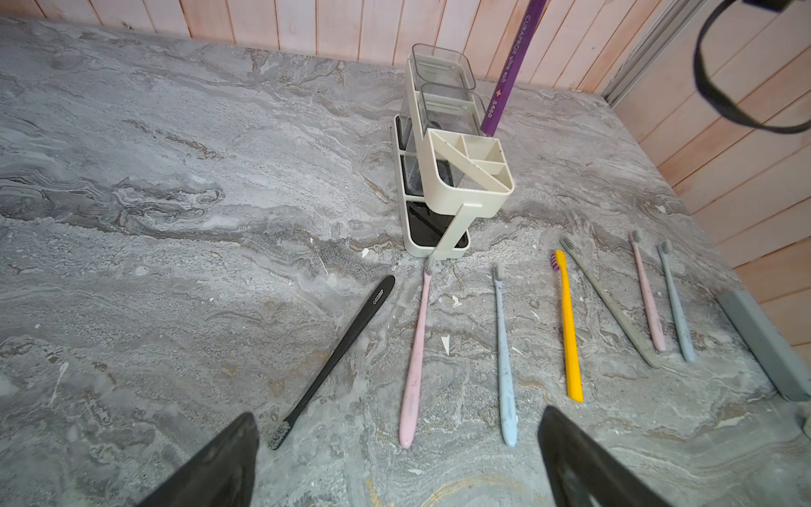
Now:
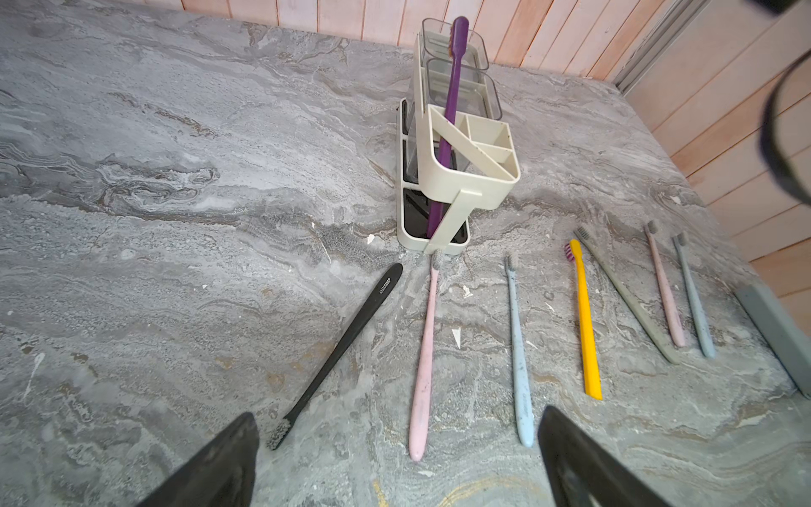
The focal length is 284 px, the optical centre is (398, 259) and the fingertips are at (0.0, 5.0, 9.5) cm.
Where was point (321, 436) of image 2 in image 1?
[318, 437]
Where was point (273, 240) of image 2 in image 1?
[274, 255]
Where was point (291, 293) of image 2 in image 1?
[291, 305]
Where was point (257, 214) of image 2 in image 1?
[259, 231]
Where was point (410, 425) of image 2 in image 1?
[400, 426]
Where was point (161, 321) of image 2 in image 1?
[173, 332]
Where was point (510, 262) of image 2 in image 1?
[497, 272]
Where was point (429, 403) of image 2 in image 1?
[418, 403]
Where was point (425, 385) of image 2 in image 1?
[416, 382]
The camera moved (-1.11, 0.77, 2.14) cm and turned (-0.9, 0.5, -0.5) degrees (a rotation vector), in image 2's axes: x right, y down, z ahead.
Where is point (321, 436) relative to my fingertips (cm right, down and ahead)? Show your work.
Same point in image 1: (318, 437)
Lens distortion: small
Corrected for the turn = (318, 437) rotated by (0.9, -0.5, 0.5) degrees = (315, 431)
Disparity in x = 315 - 321 = -6 px, too small to triangulate
Estimated depth ≈ 22.1 cm
Right of the camera ≈ -6.0 cm
Down from the camera ≈ 12.9 cm
From the fingertips = (right, down, depth) - fingertips = (-6.0, 12.9, 22.1) - (0.0, 5.0, 9.5) = (-6.0, 7.9, 12.6) cm
If I closed now, would that point be between the fingertips? no
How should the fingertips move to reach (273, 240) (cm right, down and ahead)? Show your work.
Same point in image 1: (274, 255)
Lens distortion: small
Corrected for the turn = (274, 255) rotated by (0.9, -0.5, 0.5) degrees = (271, 249)
Disparity in y = 249 - 240 = 9 px, too small to triangulate
Estimated depth ≈ 28.4 cm
Right of the camera ≈ -12.5 cm
Down from the camera ≈ -1.7 cm
From the fingertips = (right, down, depth) - fingertips = (-12.5, -1.7, 28.4) - (0.0, 5.0, 9.5) = (-12.5, -6.7, 18.9) cm
If I closed now, would that point be between the fingertips? no
